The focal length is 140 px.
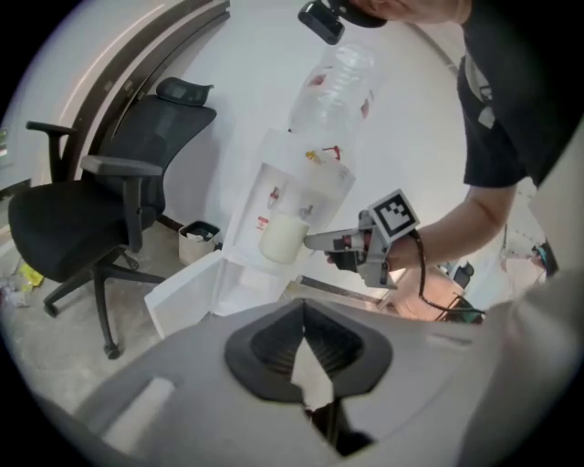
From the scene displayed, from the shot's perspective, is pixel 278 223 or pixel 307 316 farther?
pixel 278 223

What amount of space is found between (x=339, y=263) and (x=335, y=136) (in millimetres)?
388

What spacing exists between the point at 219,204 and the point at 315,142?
63.8cm

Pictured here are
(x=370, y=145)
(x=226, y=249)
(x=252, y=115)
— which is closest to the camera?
(x=226, y=249)

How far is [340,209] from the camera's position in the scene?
822 mm

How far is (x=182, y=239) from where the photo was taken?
58.7cm

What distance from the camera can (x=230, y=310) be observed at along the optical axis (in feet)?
1.800

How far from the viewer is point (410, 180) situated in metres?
0.780

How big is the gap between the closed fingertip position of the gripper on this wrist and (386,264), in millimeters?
172

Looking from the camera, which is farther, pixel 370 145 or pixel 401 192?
pixel 370 145

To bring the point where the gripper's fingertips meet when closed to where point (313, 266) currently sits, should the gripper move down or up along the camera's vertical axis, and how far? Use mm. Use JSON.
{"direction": "down", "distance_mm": 194}

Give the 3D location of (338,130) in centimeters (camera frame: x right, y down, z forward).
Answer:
(13.5, -32.7, 37.1)

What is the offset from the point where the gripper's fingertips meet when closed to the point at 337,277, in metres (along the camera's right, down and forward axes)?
(0.310, 0.299, 0.919)

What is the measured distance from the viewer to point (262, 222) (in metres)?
0.413

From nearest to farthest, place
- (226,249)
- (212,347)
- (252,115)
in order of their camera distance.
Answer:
(212,347) → (226,249) → (252,115)

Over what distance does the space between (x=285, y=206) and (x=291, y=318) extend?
1.111ft

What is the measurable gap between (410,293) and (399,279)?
0.552ft

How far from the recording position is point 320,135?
372 millimetres

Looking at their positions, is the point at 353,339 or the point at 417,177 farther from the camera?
the point at 417,177

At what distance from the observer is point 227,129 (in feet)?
1.961

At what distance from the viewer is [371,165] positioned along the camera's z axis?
2.426 feet

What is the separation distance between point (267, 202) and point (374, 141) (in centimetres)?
79.4

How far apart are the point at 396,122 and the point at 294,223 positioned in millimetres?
1048

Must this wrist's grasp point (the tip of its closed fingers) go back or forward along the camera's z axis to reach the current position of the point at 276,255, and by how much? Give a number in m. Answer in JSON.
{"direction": "forward", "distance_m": 0.145}

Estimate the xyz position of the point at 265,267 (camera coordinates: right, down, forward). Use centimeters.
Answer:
(-10.5, 11.9, 45.7)

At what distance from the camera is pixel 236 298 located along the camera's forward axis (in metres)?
0.608

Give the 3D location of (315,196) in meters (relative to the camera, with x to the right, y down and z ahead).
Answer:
(0.053, -0.105, 0.385)
